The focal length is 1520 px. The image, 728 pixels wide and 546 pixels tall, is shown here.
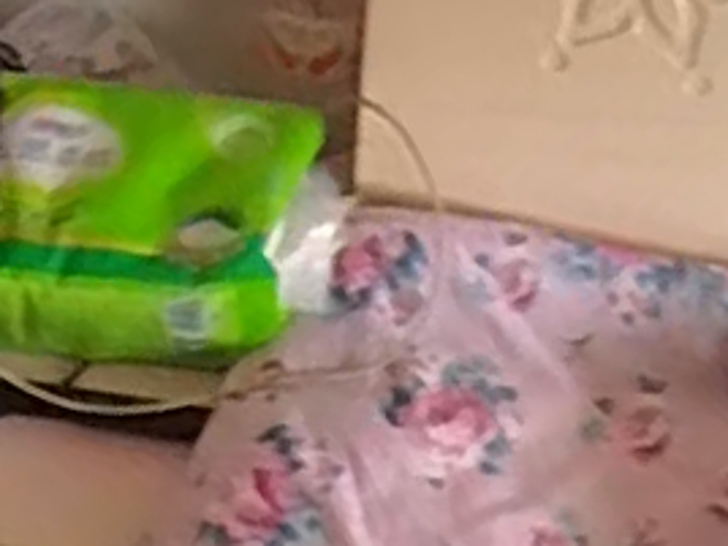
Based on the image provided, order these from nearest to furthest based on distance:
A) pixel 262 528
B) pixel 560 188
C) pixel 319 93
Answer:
pixel 262 528
pixel 560 188
pixel 319 93

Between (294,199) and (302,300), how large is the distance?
64 millimetres

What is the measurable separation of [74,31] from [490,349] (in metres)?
0.405

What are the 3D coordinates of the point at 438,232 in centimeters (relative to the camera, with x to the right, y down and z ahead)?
(4.5, -2.5, 92.2)

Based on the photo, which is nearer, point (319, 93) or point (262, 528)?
point (262, 528)

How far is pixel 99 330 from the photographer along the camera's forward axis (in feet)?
3.011

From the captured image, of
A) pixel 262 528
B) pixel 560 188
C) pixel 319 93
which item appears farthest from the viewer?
pixel 319 93

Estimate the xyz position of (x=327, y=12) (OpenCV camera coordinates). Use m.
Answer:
(-0.023, -0.167, 0.978)

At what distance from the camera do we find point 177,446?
90.7cm

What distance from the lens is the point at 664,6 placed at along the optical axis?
32.93 inches

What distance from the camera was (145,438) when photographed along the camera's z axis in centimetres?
90.5

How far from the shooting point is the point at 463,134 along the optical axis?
0.906 meters

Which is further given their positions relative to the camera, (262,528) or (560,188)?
(560,188)

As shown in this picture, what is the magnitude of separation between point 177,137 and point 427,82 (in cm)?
16.4

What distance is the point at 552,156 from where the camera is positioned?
90.5cm

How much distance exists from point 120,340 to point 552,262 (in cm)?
26.7

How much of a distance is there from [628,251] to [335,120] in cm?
22.0

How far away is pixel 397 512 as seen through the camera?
2.752 feet

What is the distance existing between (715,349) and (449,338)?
158 millimetres

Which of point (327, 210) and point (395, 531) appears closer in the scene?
point (395, 531)

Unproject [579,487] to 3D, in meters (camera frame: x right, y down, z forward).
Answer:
(0.122, 0.122, 0.856)

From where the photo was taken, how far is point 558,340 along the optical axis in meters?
0.914

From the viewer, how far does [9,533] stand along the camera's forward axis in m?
0.875
